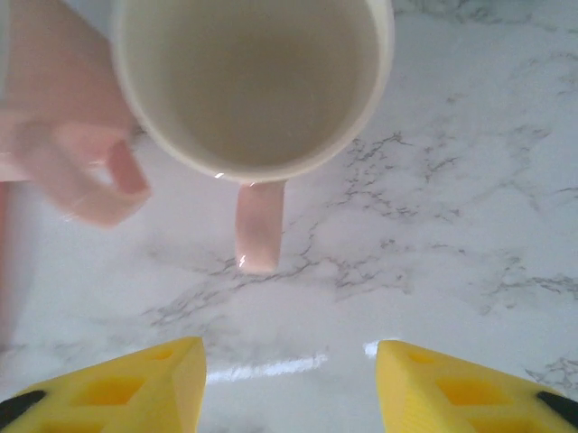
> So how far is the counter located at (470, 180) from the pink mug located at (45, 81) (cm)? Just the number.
20.5
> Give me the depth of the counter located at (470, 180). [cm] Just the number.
20.4
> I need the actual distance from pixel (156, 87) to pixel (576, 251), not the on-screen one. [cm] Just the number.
23.9
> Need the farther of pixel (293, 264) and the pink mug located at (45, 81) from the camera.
pixel (293, 264)
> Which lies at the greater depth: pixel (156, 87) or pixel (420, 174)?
pixel (420, 174)
